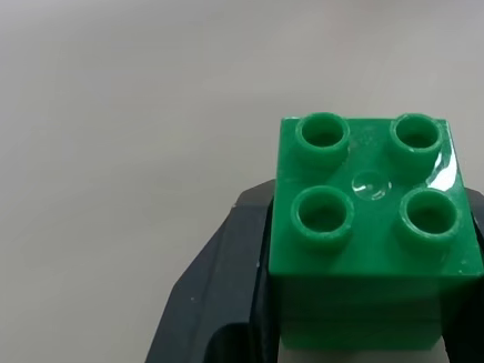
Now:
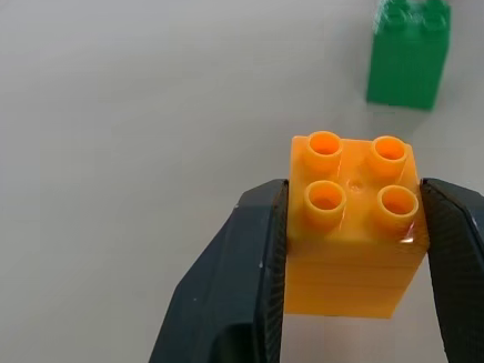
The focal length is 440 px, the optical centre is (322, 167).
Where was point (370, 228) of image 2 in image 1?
moved
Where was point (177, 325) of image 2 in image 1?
on the gripper
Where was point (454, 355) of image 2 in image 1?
on the gripper
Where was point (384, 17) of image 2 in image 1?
moved
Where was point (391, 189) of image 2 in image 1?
moved
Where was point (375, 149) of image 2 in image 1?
moved
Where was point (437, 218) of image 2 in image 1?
on the gripper
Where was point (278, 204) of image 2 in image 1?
on the gripper
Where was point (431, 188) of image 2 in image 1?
on the gripper
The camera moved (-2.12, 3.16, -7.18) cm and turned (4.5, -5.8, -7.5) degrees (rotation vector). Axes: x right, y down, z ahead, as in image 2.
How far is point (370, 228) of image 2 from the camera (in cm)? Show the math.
Same point in image 1: it moved, so can't triangulate
Depth: about 9.4 cm
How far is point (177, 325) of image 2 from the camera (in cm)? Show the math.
Same point in image 1: it moves with the camera, so can't triangulate
Depth: about 6.2 cm
